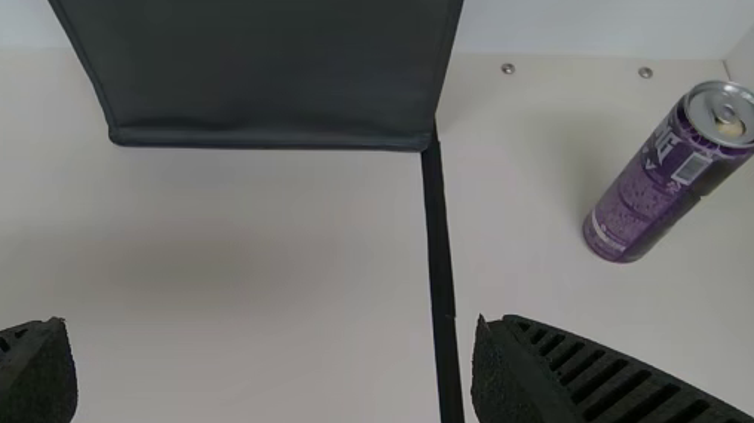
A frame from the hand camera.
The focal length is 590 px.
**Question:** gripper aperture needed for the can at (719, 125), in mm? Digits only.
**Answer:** 53

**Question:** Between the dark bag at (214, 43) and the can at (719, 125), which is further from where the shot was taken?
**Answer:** dark bag

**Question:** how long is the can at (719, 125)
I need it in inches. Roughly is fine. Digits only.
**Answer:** 6

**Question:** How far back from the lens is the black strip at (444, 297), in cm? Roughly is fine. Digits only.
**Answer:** 48

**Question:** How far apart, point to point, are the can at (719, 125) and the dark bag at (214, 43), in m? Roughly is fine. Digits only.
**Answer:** 0.35

